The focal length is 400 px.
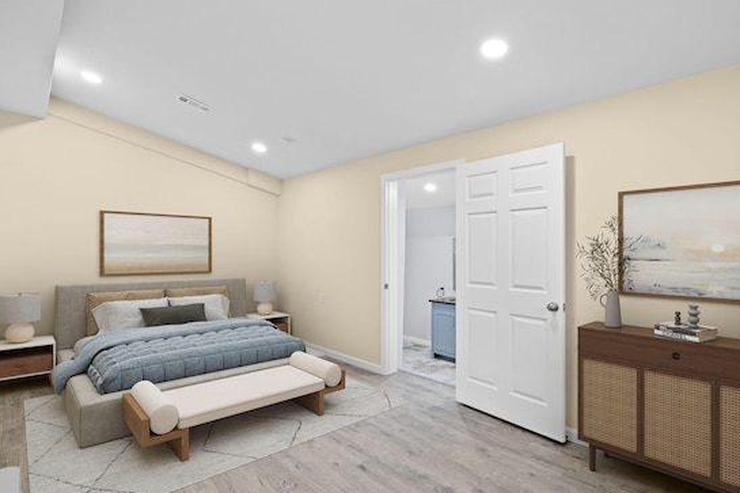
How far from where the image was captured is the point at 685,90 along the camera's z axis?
2452mm

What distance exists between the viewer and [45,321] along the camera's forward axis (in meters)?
4.44

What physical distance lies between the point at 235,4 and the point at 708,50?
2.76 meters

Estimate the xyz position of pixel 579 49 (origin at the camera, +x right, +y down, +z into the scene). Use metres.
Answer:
(1.25, -1.17, 2.39)

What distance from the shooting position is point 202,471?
2506mm

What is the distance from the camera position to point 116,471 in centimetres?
250

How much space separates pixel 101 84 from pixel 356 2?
2.93m

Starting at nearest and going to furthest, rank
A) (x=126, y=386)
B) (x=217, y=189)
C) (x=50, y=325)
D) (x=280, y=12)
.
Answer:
(x=280, y=12) < (x=126, y=386) < (x=50, y=325) < (x=217, y=189)

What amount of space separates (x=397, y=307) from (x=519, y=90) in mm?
2588

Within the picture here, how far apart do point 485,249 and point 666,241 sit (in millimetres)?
1240

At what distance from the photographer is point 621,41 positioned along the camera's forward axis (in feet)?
7.44

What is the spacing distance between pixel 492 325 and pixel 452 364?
1729 mm

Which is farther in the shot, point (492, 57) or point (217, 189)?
point (217, 189)

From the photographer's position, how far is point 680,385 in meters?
2.15

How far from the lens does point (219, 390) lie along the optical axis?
3.11m

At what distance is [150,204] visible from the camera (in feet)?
16.8

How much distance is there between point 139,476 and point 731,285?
367cm

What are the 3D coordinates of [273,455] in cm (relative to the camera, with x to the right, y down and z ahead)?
(-65, 141, 271)

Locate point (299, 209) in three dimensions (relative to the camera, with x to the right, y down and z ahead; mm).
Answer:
(-1005, -521, 5796)

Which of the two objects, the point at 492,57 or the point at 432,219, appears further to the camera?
the point at 432,219

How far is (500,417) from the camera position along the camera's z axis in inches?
127

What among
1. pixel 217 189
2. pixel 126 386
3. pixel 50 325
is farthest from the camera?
pixel 217 189
